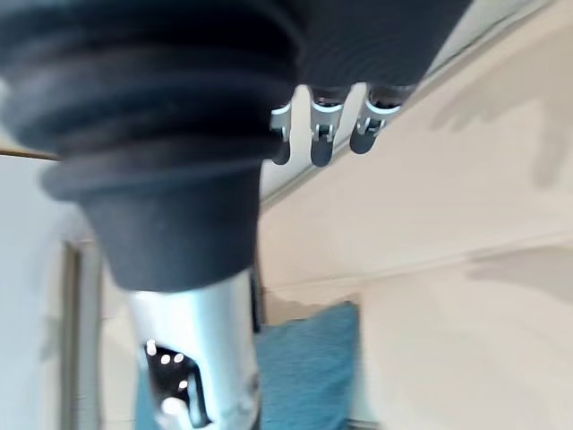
Judging from the image, how far is the spot at column 393, row 305 from the spot at column 532, row 341?
A: 225 mm B: 129 mm
B
How far away does the spot at column 316, row 208 sit from the point where this was shot?
A: 455 mm B: 794 mm C: 260 mm
A
depth from camera for the spot at column 380, row 178
A: 1497 mm B: 340 mm C: 713 mm
B
Give the range difference of the spot at column 532, row 341 relative to the spot at column 323, row 87.
A: 28 mm B: 13 mm C: 133 mm D: 61 mm
C
